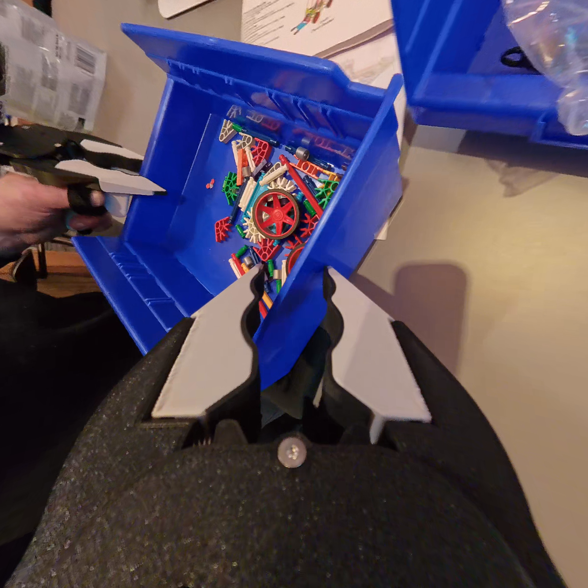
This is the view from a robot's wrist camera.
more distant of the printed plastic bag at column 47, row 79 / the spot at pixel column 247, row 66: printed plastic bag at column 47, row 79
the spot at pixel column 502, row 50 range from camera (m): 0.15
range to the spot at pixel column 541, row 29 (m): 0.09
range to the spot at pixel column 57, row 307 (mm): 289
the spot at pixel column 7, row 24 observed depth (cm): 37
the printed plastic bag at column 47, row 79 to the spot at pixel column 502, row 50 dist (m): 0.65
